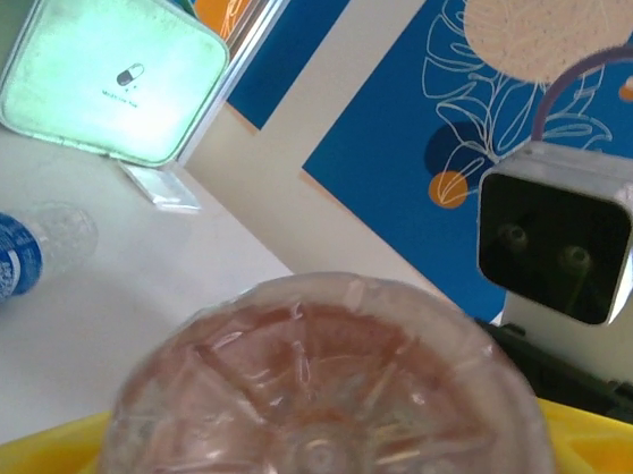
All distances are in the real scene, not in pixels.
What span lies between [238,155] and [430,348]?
83.4 centimetres

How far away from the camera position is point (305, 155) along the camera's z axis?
810 mm

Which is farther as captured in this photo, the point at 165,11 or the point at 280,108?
the point at 280,108

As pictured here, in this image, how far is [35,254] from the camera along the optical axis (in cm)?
33.0

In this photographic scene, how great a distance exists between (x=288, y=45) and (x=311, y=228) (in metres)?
0.33

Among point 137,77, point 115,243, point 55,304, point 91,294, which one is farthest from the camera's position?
point 137,77

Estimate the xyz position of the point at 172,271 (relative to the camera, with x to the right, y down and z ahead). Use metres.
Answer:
(-0.166, 0.040, 0.521)

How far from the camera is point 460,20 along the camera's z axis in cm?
69.9

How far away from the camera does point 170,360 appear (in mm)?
66

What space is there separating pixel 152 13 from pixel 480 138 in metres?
0.49

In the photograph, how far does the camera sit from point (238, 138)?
2.827ft

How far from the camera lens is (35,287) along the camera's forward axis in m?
0.37

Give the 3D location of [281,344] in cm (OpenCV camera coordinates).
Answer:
(-0.5, 1.6, 6.6)

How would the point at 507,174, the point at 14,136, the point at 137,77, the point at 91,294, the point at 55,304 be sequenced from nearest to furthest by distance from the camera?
the point at 507,174 < the point at 55,304 < the point at 91,294 < the point at 14,136 < the point at 137,77

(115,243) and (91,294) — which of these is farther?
(115,243)

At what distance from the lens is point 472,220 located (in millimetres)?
701

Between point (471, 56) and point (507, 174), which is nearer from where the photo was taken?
point (507, 174)

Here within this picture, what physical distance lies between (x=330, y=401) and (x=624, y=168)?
0.10 m

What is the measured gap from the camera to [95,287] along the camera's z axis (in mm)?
419

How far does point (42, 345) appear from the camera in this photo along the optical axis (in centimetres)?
33.3

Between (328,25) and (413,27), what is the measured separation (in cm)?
15.1

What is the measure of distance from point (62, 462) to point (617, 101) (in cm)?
75.4

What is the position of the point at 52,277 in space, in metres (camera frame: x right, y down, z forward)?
(-0.232, 0.036, 0.395)
